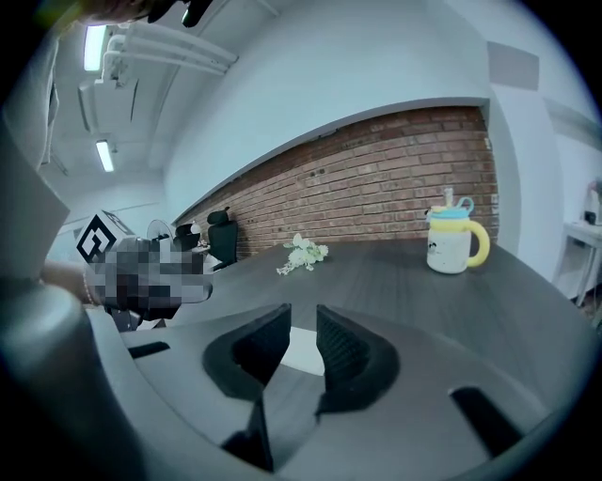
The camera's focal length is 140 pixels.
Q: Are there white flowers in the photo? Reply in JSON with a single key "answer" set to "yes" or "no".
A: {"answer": "yes"}
Q: Which sits in front relative to the camera, the spot at pixel [213, 256] or the spot at pixel [360, 211]?
A: The spot at pixel [360, 211]
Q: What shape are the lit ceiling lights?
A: Long and rectangular
Q: Report the depth value at the brick wall at [377, 187].
A: 724 mm
Q: The dark table at [394, 290] — depth?
A: 282 mm
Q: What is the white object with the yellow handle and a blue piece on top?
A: It is a cup with a lid.
Q: Of the spot at [301, 349] and the spot at pixel [339, 224], which one is farther from the camera?
A: The spot at pixel [339, 224]
